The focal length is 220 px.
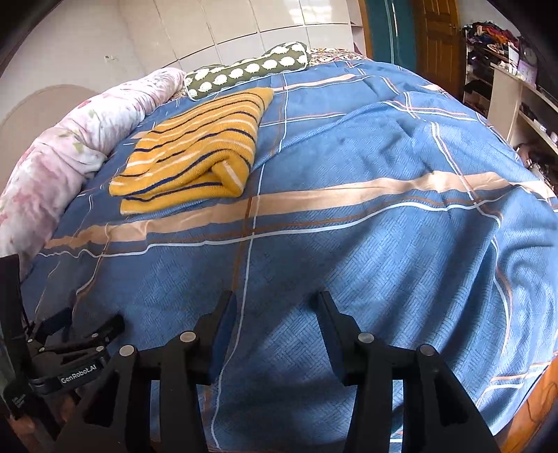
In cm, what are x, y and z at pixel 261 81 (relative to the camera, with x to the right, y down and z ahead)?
(-4.0, -45.8, 49.5)

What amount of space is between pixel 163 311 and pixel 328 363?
0.411ft

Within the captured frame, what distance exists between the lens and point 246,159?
0.20m

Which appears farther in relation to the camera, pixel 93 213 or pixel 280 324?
pixel 93 213

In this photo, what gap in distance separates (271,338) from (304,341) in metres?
0.02

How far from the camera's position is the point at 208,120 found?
0.785 ft

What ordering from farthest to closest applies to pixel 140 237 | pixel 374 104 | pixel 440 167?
pixel 374 104 → pixel 140 237 → pixel 440 167

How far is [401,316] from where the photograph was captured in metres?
0.11

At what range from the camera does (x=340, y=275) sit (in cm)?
13.2

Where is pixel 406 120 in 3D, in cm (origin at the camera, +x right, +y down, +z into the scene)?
(17.8, -16.2, 21.8)

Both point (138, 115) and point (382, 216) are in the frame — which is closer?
point (382, 216)

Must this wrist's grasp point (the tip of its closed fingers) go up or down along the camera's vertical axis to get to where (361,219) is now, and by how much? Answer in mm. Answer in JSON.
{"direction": "up", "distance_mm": 52}

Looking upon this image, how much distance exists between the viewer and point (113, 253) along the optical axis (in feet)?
0.67

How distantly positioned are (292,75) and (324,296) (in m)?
0.61

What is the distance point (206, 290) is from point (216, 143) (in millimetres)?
140

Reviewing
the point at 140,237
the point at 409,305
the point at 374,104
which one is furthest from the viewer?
the point at 374,104

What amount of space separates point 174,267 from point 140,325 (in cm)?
6.0

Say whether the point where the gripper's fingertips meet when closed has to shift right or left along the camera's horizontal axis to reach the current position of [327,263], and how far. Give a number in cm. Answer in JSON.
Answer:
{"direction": "right", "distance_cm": 3.4}

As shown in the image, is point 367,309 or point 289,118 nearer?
point 367,309

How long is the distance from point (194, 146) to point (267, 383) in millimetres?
234

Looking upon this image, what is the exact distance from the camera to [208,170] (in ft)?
0.67

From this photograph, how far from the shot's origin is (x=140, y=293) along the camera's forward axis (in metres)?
0.16

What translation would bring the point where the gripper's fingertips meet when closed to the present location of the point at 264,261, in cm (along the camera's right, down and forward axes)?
(-0.9, -2.0, 2.5)

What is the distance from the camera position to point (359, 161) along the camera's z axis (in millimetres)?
196

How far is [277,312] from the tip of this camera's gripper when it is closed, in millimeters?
10

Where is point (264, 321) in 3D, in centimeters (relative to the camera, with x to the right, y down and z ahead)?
(-0.7, 5.2, 12.9)

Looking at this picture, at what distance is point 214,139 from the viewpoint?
0.662 feet
